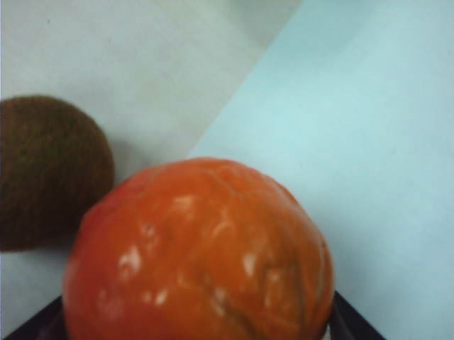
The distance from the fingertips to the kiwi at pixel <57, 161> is 3in.
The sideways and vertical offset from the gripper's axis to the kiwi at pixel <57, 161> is 2in left and 1in up.
